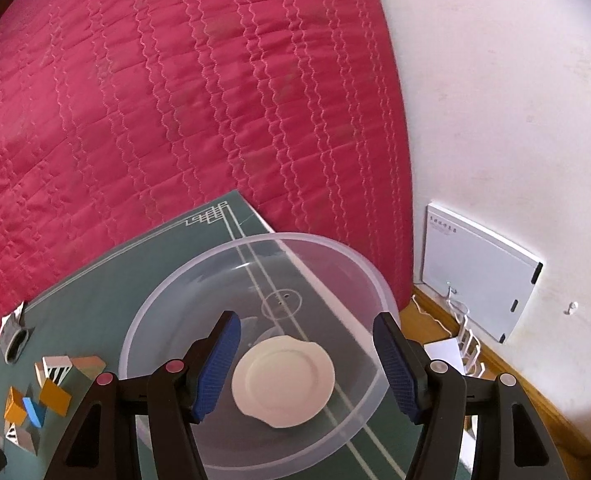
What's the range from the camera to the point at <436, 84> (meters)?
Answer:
0.486 m
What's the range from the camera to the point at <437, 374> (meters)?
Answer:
0.064 m
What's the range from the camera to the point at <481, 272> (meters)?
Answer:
0.583 m
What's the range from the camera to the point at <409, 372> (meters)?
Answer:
0.068 m
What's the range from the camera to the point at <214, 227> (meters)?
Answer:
0.391 m
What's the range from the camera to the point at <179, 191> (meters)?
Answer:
0.471 m
